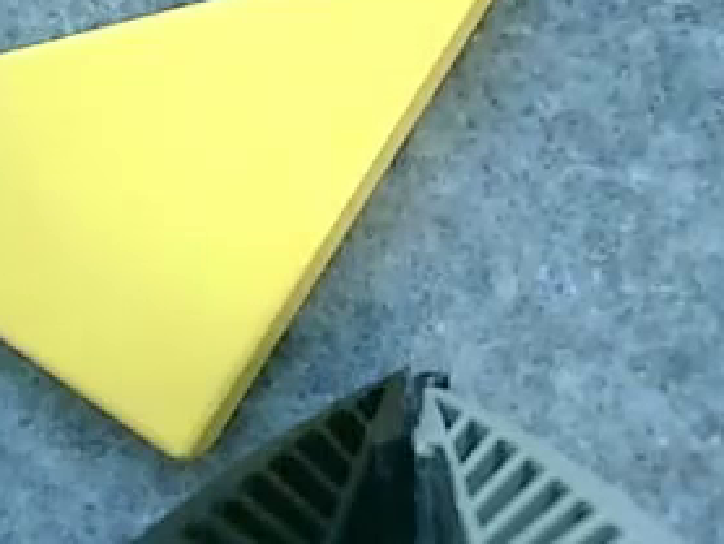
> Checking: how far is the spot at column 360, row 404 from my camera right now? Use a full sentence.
Measured from the camera, the spot at column 360, row 404 is 4.8 inches away.
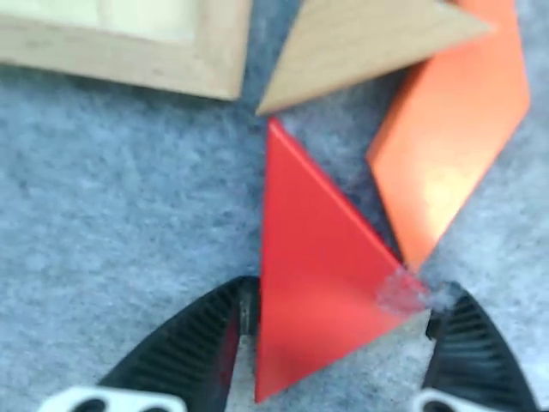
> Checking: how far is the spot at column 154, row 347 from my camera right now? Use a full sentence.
Measured from the camera, the spot at column 154, row 347 is 3.5 inches away.
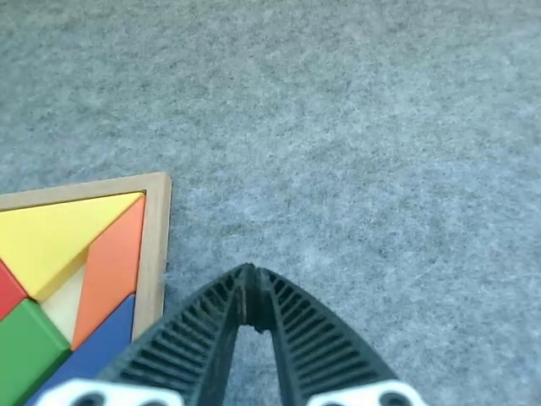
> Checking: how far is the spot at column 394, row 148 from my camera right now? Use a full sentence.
Measured from the camera, the spot at column 394, row 148 is 7.7 inches away.
